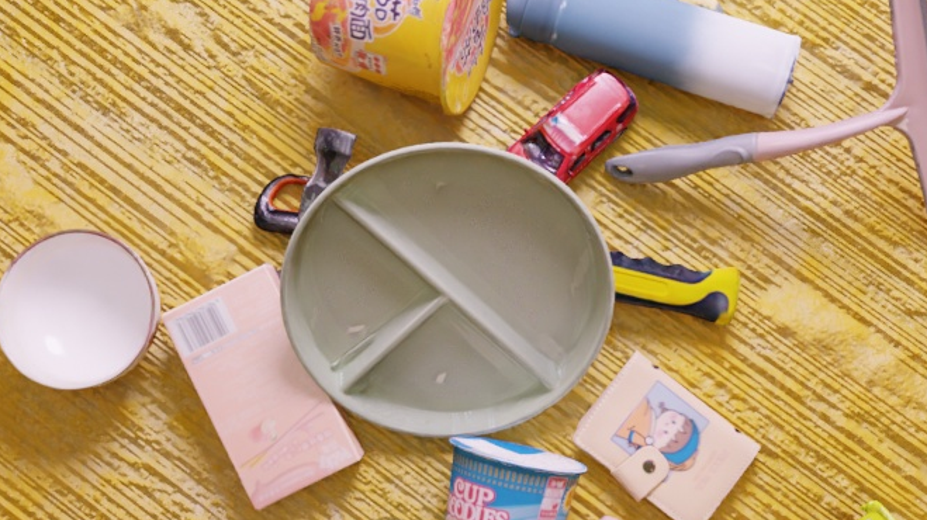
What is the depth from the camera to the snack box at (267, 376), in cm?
92.7
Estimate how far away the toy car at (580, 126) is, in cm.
95.9
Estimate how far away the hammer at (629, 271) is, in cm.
93.4
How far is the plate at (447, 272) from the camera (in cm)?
89.3
